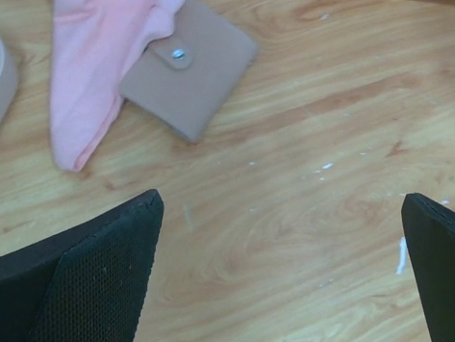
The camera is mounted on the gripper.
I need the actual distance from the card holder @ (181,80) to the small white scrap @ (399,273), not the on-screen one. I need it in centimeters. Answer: 25.6 cm.
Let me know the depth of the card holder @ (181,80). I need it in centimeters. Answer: 33.8 cm.
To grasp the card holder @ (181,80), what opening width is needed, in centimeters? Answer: 7.4 cm.
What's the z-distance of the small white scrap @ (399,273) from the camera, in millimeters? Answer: 376 mm.
